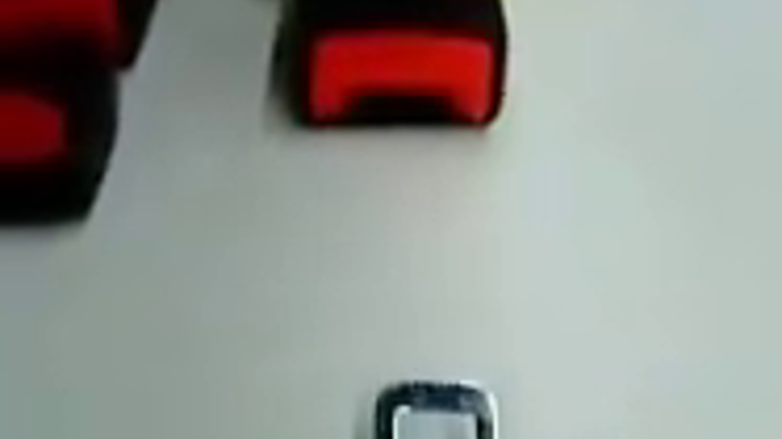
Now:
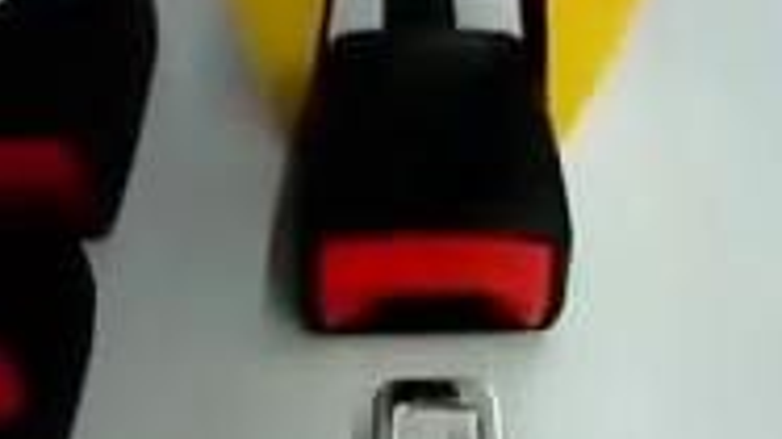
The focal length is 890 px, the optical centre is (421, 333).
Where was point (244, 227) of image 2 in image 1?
[245, 62]
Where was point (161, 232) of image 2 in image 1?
[176, 64]
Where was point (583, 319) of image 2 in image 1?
[517, 132]
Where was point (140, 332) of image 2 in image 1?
[157, 131]
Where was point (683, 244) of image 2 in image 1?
[607, 80]
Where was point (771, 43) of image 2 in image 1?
out of view
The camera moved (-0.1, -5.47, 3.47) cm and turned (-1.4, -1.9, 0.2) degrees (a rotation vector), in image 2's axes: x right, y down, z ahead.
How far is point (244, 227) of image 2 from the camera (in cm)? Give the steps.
Same point in image 1: (245, 62)
Lens distortion: too large to triangulate
Estimated depth ≈ 19.2 cm
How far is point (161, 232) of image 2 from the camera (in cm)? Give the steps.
Same point in image 1: (176, 64)
Lens distortion: too large to triangulate
Estimated depth ≈ 19.0 cm
